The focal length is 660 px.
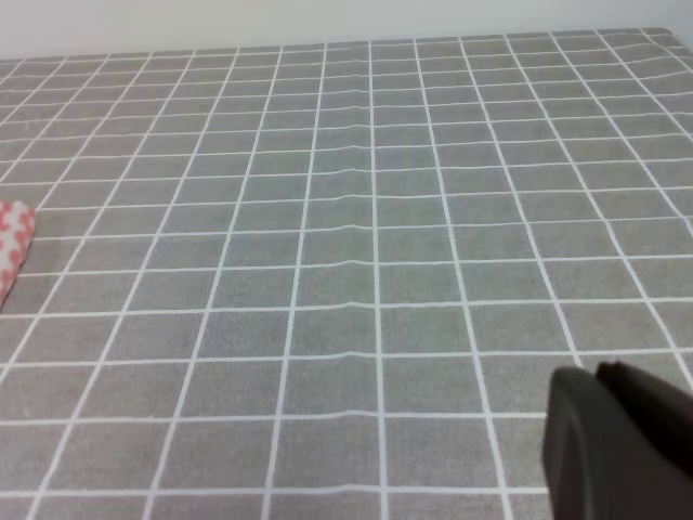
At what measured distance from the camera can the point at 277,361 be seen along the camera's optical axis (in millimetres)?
328

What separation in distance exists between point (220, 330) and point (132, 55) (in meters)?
0.50

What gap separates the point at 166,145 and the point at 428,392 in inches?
13.28

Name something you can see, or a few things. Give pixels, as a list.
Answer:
- towel (10,245)

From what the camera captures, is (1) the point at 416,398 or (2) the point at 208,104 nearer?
(1) the point at 416,398

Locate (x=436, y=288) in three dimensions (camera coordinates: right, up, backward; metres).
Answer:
(0.056, -0.006, -0.367)

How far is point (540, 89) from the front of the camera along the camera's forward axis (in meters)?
0.59

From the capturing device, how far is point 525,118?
0.54m

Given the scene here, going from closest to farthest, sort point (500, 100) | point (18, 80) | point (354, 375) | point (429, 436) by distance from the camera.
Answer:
point (429, 436) < point (354, 375) < point (500, 100) < point (18, 80)

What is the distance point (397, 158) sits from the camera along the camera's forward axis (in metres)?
0.50

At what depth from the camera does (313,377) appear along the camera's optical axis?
31.7cm

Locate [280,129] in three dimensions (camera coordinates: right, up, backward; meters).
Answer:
(-0.046, 0.125, -0.553)

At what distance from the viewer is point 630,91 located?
57.4cm

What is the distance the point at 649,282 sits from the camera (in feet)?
1.19

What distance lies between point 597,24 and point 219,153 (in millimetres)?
451

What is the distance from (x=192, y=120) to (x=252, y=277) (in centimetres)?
24.9

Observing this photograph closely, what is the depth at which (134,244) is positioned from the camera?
1.389ft

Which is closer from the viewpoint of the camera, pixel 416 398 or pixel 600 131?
pixel 416 398
